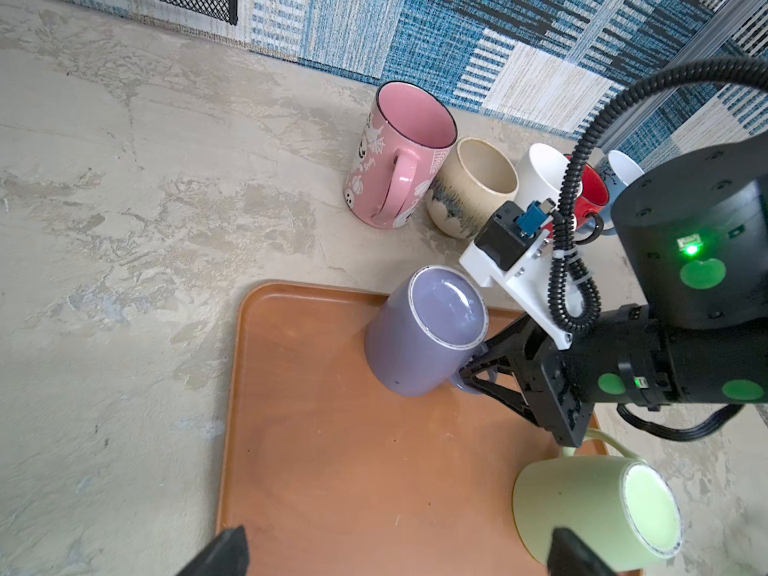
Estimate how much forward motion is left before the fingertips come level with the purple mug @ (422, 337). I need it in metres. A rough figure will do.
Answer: Still 0.17 m.
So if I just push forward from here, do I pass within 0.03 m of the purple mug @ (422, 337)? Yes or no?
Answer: No.
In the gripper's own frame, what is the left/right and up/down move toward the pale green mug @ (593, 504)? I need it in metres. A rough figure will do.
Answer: Move 0.15 m right and 0.15 m down.
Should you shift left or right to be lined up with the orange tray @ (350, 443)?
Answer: left
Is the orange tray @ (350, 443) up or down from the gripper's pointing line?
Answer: Shift down.
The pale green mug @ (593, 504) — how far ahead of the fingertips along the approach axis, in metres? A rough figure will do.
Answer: About 0.11 m, forward only.
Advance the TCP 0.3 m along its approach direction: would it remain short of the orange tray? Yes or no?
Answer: No.
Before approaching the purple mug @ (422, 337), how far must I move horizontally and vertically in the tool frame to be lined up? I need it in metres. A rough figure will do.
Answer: Go 0.02 m right and 0.05 m down.
